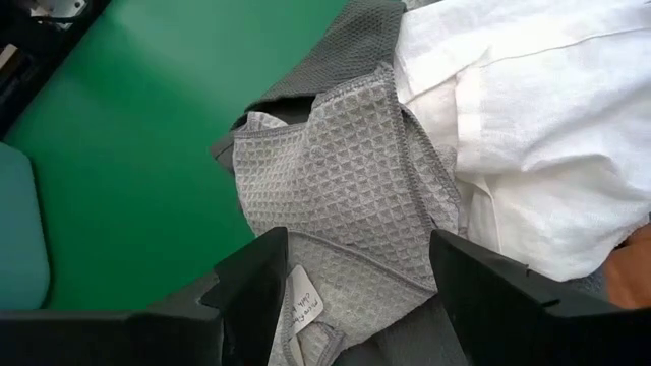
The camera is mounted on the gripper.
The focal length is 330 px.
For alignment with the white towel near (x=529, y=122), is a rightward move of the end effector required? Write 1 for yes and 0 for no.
1
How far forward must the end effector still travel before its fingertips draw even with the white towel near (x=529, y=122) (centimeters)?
Estimated 7.3 cm.
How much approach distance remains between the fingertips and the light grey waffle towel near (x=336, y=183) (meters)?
The light grey waffle towel near (x=336, y=183) is 0.086 m ahead.
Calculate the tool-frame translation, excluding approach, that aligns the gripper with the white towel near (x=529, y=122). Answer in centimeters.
In gripper coordinates, pointing the fingers straight at the white towel near (x=529, y=122) calls for a shift of 9.1 cm to the right and 2.7 cm up.
